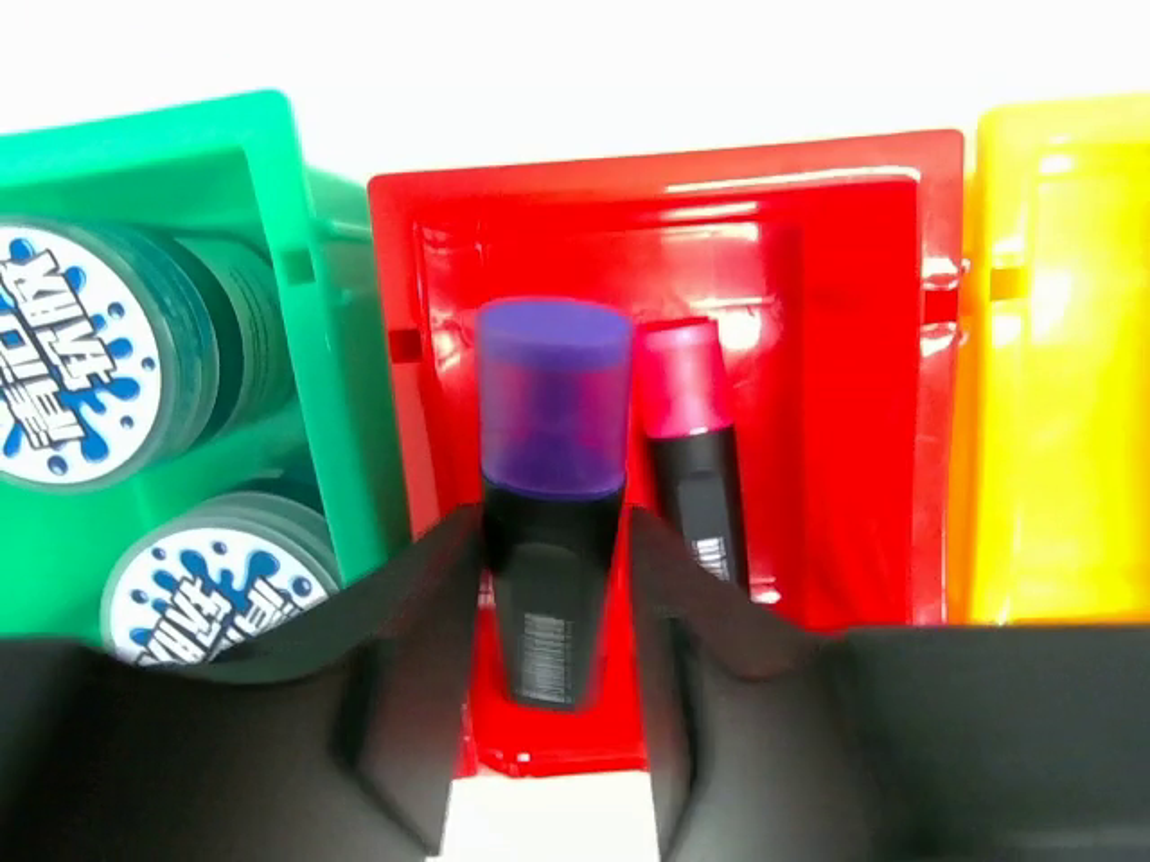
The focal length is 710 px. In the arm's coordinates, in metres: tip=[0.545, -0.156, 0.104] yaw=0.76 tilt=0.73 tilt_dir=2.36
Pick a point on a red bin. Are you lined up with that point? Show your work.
Red bin: at (847, 361)
Where the gripper would land if it went straight down: (549, 519)
Offset right in the image: about 0.075 m
Offset up in the image: about 0.031 m
Image right, in the arm's axes = (cos(yaw), sin(yaw)) = (cos(0.76), sin(0.76)) = (0.725, 0.689)
Image up, in the arm's axes = (-sin(yaw), cos(yaw)) = (-0.689, 0.725)
Move = offset right * image right + offset up * image up = 0.075 * (0.725, 0.689) + 0.031 * (-0.689, 0.725) = (0.033, 0.074) m
New position = tip + move = (0.545, -0.156) + (0.033, 0.074) = (0.578, -0.082) m
Distance to move = sqrt(0.033^2 + 0.074^2) = 0.081 m
Lined up (within 0.02 m)? 0.081 >= 0.02, so no
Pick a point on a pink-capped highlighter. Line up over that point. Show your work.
Pink-capped highlighter: at (692, 448)
Where the gripper would land if it went straight down: (549, 519)
Offset right in the image: about 0.037 m
Offset up in the image: about 0.004 m
Image right, in the arm's axes = (cos(yaw), sin(yaw)) = (cos(0.76), sin(0.76)) = (0.725, 0.689)
Image up, in the arm's axes = (-sin(yaw), cos(yaw)) = (-0.689, 0.725)
Move = offset right * image right + offset up * image up = 0.037 * (0.725, 0.689) + 0.004 * (-0.689, 0.725) = (0.024, 0.028) m
New position = tip + move = (0.545, -0.156) + (0.024, 0.028) = (0.569, -0.128) m
Distance to move = sqrt(0.024^2 + 0.028^2) = 0.037 m
Lined up already (within 0.02 m)? 0.037 >= 0.02, so no
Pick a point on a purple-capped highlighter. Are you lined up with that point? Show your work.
Purple-capped highlighter: at (554, 415)
Where the gripper would land if it went straight down: (549, 519)
Offset right in the image: about 0.002 m
Offset up in the image: about 0.026 m
Image right, in the arm's axes = (cos(yaw), sin(yaw)) = (cos(0.76), sin(0.76)) = (0.725, 0.689)
Image up, in the arm's axes = (-sin(yaw), cos(yaw)) = (-0.689, 0.725)
Move = offset right * image right + offset up * image up = 0.002 * (0.725, 0.689) + 0.026 * (-0.689, 0.725) = (-0.016, 0.020) m
New position = tip + move = (0.545, -0.156) + (-0.016, 0.020) = (0.529, -0.136) m
Distance to move = sqrt((-0.016)^2 + 0.020^2) = 0.026 m
Lined up (within 0.02 m)? 0.026 >= 0.02, so no
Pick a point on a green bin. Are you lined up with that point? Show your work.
Green bin: at (270, 180)
Where the gripper would land if it went straight down: (549, 519)
Offset right in the image: about -0.056 m
Offset up in the image: about 0.071 m
Image right, in the arm's axes = (cos(yaw), sin(yaw)) = (cos(0.76), sin(0.76)) = (0.725, 0.689)
Image up, in the arm's axes = (-sin(yaw), cos(yaw)) = (-0.689, 0.725)
Move = offset right * image right + offset up * image up = -0.056 * (0.725, 0.689) + 0.071 * (-0.689, 0.725) = (-0.090, 0.013) m
New position = tip + move = (0.545, -0.156) + (-0.090, 0.013) = (0.455, -0.143) m
Distance to move = sqrt((-0.090)^2 + 0.013^2) = 0.091 m
Lined up (within 0.02 m)? 0.091 >= 0.02, so no
